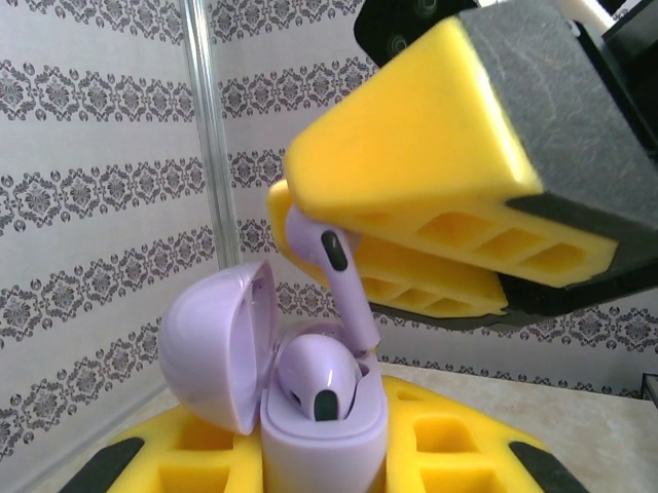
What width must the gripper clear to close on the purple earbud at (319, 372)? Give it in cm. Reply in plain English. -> Around 1.3 cm across.
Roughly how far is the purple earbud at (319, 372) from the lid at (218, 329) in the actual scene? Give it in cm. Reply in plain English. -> Somewhere around 1.7 cm.
